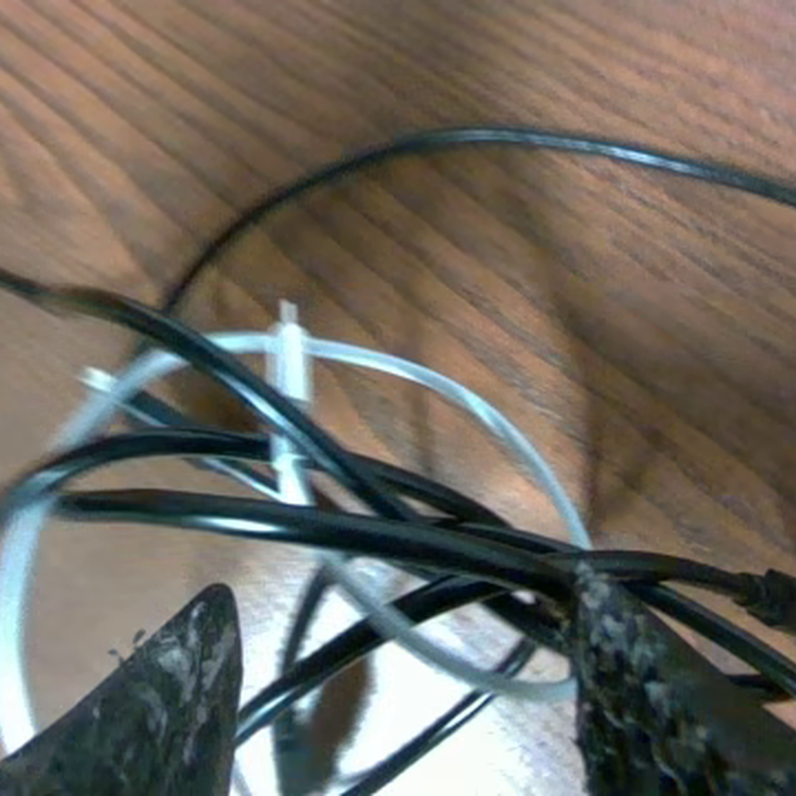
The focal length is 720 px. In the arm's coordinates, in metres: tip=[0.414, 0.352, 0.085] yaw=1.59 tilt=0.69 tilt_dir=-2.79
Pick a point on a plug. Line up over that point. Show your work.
Plug: at (794, 606)
Where the gripper would land: (479, 609)
Error right in the image ≈ 0.069 m
Error up in the image ≈ 0.003 m
Image right, in the arm's axes = (cos(yaw), sin(yaw)) = (cos(1.59), sin(1.59)) = (-0.019, 1.000)
Image up, in the arm's axes = (-sin(yaw), cos(yaw)) = (-1.000, -0.019)
Move = error right * image right + error up * image up = 0.069 * (-0.019, 1.000) + 0.003 * (-1.000, -0.019) = (-0.004, 0.069) m
Goal = tip + move = (0.414, 0.352) + (-0.004, 0.069) = (0.410, 0.421) m
Length of the move = sqrt((-0.004)^2 + 0.069^2) = 0.069 m
Lined up to begin with (within 0.02 m)? 0.069 >= 0.02, so no
